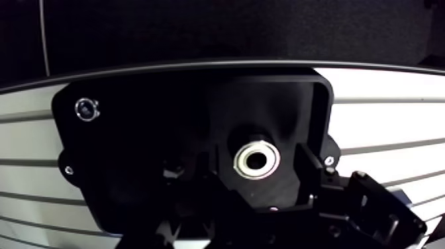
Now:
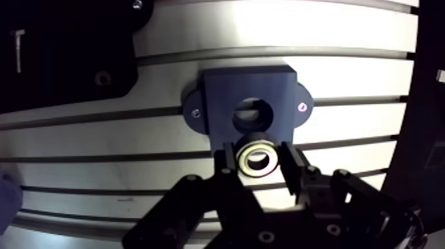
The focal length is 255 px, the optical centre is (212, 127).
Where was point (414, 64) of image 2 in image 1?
out of view
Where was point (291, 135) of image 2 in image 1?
hidden
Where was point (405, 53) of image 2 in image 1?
out of view
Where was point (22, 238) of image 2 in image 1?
out of view
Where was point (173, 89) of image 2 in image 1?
hidden
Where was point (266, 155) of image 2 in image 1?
moved
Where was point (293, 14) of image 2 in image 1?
[417, 156]
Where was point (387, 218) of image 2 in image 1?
on the gripper
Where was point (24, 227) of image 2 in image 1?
out of view
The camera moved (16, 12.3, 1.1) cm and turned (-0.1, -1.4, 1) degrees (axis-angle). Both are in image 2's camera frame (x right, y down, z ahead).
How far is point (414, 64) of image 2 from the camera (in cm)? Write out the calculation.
Same point in image 1: out of view, so can't triangulate
Depth by eye ~ 20.7 cm
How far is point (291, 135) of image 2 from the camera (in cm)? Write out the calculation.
Same point in image 1: hidden, so can't triangulate
Depth by eye ~ 21.8 cm
